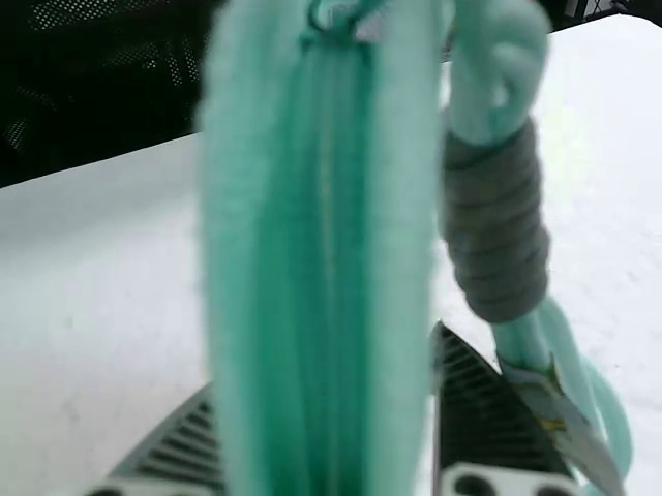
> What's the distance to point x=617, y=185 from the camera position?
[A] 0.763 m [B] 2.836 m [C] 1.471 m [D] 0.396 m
[D]
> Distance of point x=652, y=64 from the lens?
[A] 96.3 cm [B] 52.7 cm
[B]
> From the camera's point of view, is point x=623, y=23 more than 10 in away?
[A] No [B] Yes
[B]
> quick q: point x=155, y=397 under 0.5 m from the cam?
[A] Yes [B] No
[A]
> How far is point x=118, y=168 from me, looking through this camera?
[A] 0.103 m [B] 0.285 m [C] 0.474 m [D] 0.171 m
[C]
